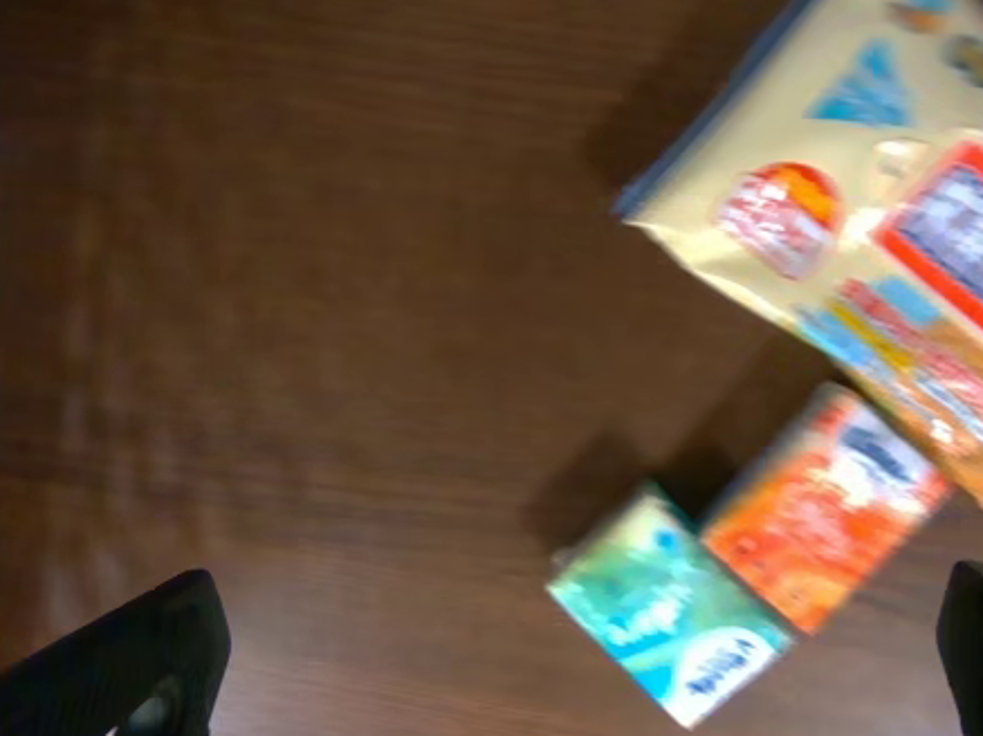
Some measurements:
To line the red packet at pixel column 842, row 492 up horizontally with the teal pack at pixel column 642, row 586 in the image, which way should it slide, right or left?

left

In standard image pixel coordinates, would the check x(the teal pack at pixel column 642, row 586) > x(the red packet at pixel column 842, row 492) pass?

no

